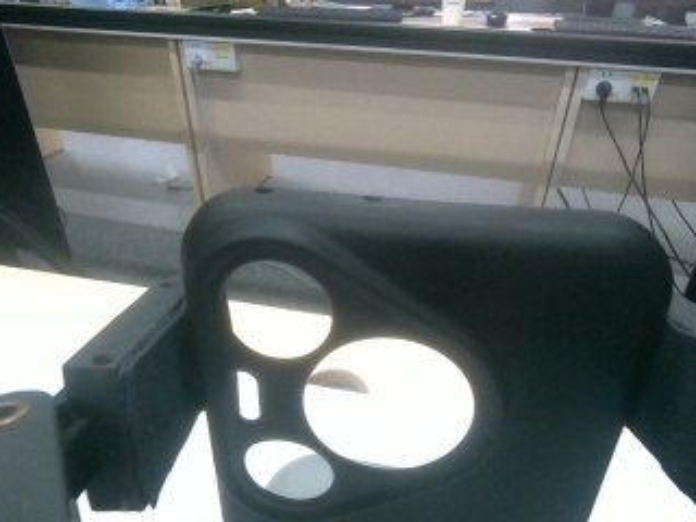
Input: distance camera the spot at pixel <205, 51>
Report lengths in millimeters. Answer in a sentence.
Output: The spot at pixel <205, 51> lies at roughly 1472 millimeters from the camera.
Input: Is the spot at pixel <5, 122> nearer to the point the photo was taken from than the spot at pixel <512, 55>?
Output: No.
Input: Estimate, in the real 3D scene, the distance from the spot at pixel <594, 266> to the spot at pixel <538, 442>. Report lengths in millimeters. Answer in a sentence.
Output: The Euclidean distance from the spot at pixel <594, 266> to the spot at pixel <538, 442> measures 34 millimeters.
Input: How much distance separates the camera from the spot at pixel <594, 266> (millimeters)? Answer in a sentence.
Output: The camera is separated from the spot at pixel <594, 266> by 72 millimeters.
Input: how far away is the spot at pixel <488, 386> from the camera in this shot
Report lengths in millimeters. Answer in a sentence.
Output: The depth of the spot at pixel <488, 386> is 80 millimeters.
